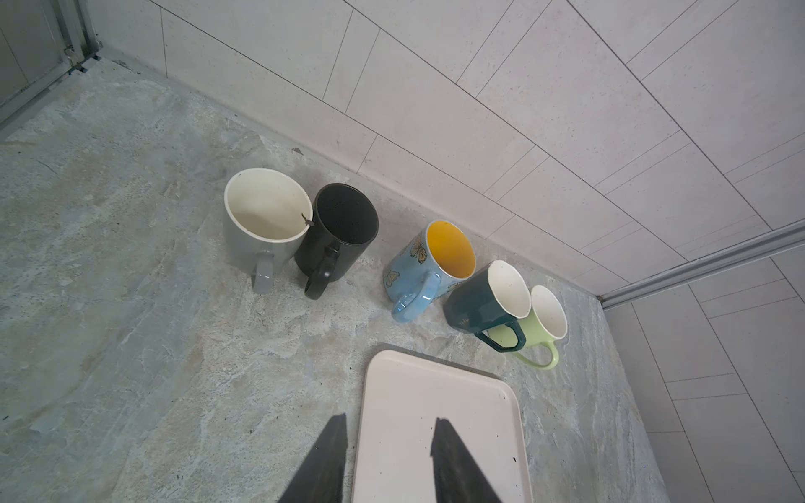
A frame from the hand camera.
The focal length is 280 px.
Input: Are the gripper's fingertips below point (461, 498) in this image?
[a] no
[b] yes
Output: [a]
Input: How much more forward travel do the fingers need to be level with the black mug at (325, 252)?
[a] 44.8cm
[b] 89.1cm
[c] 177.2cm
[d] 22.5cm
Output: [d]
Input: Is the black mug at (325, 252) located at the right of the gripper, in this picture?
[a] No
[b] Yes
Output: [a]
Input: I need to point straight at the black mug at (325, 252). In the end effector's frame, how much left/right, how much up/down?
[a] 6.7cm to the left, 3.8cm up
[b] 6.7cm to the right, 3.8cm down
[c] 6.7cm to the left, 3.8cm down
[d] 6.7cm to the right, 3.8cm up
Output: [c]
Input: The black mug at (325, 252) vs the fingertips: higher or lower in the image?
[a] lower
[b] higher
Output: [b]
